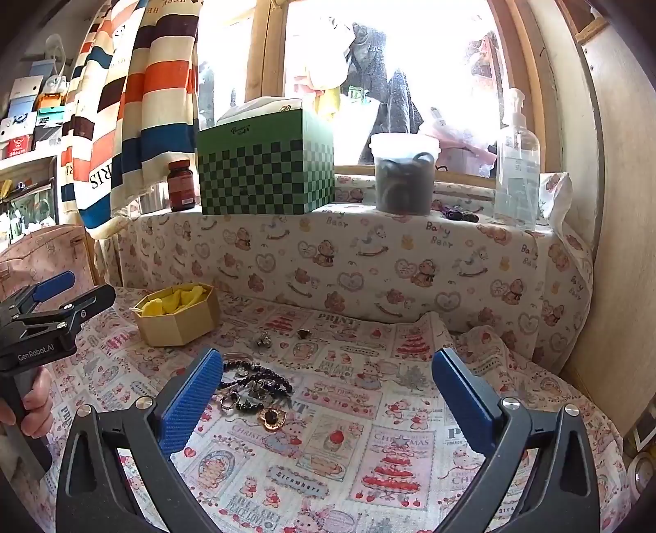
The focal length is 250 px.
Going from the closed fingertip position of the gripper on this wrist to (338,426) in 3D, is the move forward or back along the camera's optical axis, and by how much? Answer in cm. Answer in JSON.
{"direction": "forward", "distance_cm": 5.1}

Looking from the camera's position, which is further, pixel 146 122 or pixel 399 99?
pixel 399 99

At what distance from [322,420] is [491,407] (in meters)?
0.159

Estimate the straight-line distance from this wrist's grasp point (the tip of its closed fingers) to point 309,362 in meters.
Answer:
0.140

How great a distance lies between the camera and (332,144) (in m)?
0.365

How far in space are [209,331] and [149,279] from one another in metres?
0.342

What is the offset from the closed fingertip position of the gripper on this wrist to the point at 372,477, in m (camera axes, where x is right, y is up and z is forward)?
(0.029, -0.104, 0.005)

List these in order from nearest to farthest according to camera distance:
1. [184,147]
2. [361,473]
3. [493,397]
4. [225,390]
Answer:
[493,397] → [361,473] → [225,390] → [184,147]

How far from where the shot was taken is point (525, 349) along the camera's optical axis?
0.259 meters

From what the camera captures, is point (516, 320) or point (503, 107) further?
point (503, 107)

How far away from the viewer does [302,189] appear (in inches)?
11.33

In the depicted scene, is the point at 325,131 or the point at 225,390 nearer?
the point at 225,390

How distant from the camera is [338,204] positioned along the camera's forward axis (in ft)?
1.233

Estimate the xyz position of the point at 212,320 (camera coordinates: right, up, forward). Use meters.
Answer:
(-0.148, -0.055, 0.293)

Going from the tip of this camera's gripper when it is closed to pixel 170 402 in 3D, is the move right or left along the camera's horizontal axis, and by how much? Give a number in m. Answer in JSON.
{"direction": "left", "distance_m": 0.053}

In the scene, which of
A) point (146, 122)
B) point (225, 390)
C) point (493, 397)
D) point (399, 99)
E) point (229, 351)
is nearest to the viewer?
point (493, 397)

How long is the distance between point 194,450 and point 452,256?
0.335m

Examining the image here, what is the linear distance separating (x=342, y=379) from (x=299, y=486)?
121 mm

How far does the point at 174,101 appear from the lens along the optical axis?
1.055 feet

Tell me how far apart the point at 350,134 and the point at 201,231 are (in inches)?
23.01

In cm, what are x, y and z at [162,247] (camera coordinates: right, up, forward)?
(-34.6, 6.0, 44.0)

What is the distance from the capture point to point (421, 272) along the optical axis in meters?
0.306

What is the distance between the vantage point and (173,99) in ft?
1.042

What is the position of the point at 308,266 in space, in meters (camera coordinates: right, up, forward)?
(-0.028, 0.014, 0.351)

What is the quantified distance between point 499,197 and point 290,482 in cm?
41.0

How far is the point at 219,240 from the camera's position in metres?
0.385

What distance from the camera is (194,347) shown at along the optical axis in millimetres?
269
